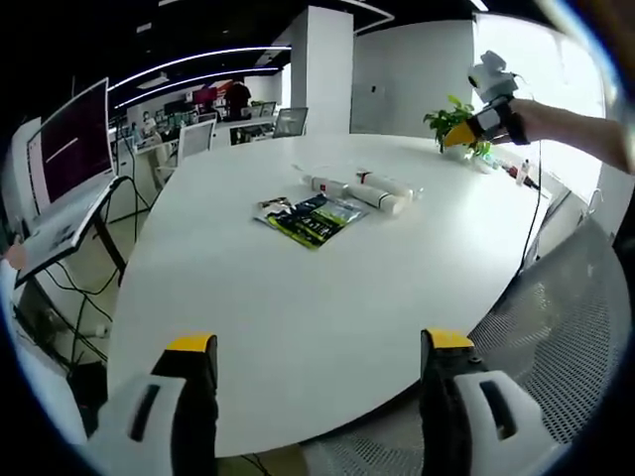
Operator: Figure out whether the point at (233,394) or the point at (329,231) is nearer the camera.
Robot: the point at (233,394)
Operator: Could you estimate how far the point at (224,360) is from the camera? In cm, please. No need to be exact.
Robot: roughly 17 cm
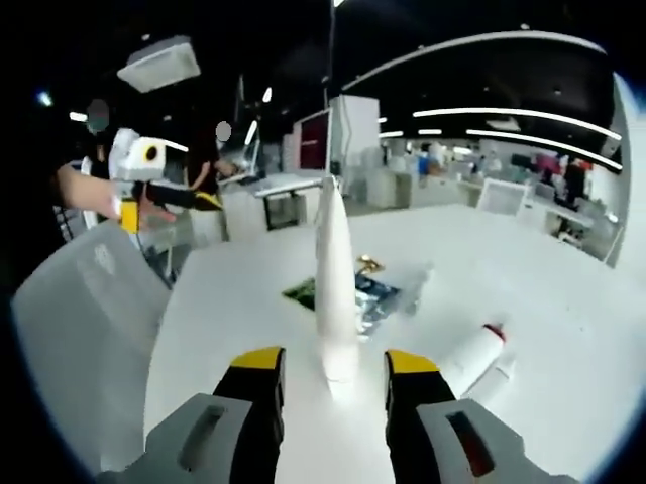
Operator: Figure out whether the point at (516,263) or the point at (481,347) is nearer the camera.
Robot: the point at (481,347)
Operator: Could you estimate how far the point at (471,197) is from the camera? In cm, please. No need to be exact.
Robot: roughly 223 cm
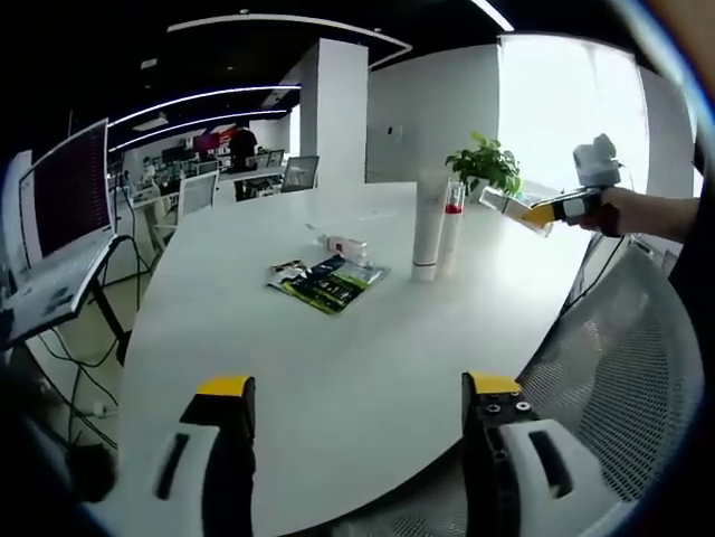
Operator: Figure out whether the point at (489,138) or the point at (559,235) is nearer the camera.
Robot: the point at (559,235)
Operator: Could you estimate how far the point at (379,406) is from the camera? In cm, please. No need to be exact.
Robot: roughly 20 cm
